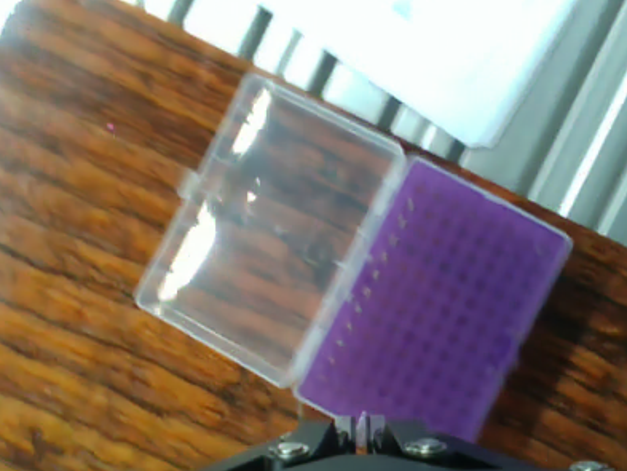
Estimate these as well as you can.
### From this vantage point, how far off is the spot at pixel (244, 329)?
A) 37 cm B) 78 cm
A

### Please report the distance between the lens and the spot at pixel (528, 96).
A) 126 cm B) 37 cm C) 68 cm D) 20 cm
B

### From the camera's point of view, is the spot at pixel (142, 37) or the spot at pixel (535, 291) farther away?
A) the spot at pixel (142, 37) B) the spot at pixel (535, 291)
A

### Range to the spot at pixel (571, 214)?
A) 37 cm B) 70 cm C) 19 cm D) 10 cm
A

